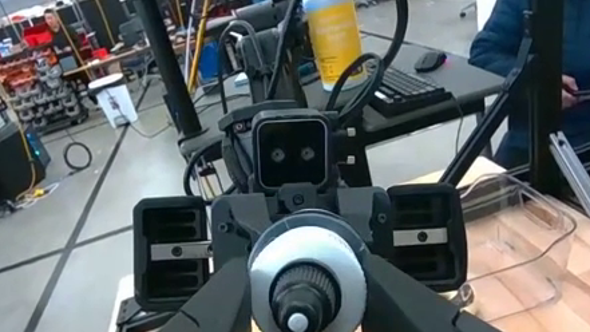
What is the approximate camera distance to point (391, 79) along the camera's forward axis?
1.15m

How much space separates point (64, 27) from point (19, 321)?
385.4 cm

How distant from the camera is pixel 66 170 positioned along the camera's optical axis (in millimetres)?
4309

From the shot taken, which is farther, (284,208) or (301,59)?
(301,59)

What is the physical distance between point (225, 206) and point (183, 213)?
1.10 inches

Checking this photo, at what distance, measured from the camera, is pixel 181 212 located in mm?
235

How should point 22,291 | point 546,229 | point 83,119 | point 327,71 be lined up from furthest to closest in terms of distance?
point 83,119
point 22,291
point 327,71
point 546,229

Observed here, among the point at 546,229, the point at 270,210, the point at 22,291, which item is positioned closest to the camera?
the point at 270,210

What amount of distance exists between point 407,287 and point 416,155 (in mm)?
2715

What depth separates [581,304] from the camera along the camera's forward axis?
0.52m

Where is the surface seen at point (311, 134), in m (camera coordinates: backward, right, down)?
(-0.262, 0.009, -0.018)

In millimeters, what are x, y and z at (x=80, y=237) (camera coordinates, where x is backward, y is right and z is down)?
(-2944, -1515, 504)

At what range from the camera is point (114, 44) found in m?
5.26

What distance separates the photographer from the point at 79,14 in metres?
4.99

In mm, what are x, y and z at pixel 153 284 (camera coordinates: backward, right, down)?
(-231, -79, 65)

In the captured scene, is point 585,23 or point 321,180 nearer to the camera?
point 321,180

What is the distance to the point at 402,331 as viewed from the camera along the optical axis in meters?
0.08

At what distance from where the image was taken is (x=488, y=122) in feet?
2.17

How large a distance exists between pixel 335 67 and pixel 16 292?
2.57 meters

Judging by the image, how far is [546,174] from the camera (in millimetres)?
713

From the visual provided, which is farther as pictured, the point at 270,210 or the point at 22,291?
the point at 22,291

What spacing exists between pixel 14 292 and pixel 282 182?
2.96 meters

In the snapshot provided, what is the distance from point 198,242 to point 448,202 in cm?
14.3
